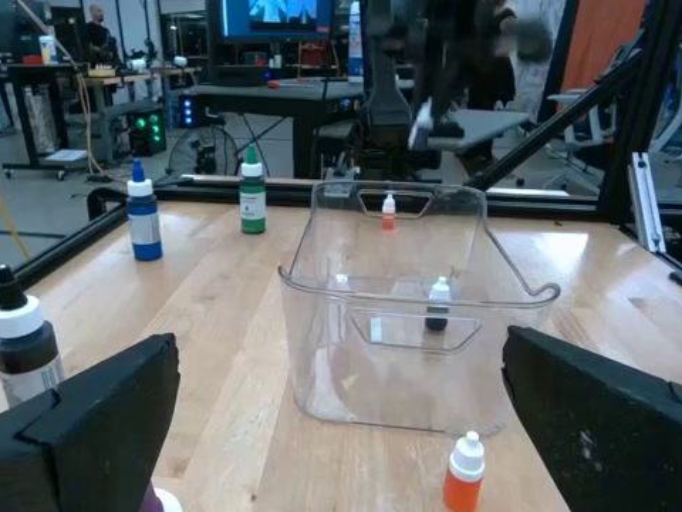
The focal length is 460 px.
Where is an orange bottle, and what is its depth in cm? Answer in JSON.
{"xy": [463, 481], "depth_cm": 23.6}
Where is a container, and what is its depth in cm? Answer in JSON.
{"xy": [387, 371], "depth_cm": 27.5}
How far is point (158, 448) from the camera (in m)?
0.09
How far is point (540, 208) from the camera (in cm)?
67.7
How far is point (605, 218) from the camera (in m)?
0.66
